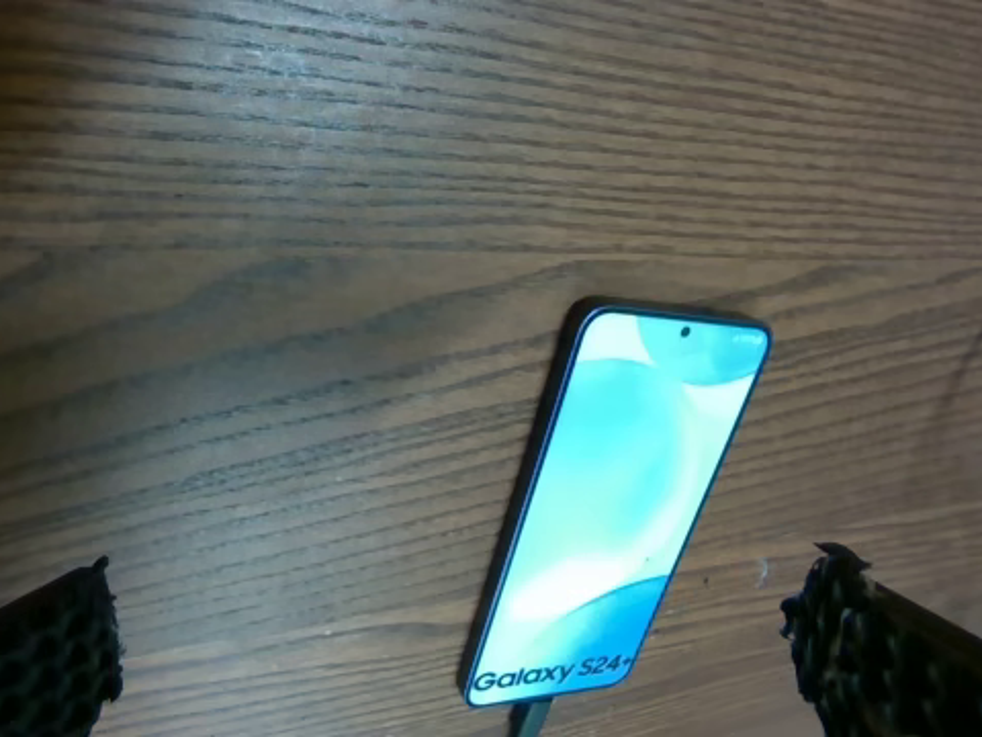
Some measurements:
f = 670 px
Give the horizontal offset in the image from the fingertips to the phone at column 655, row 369. [centimeters] Answer: right 7 centimetres
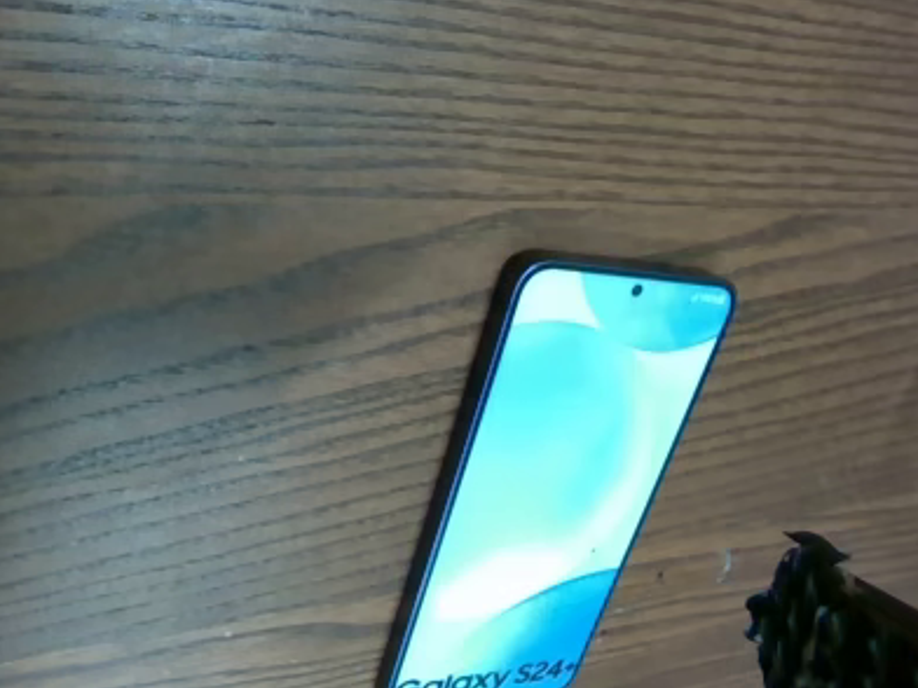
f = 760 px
Give the horizontal offset in the image from the fingertips to the phone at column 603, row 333. [centimeters] Answer: right 7 centimetres
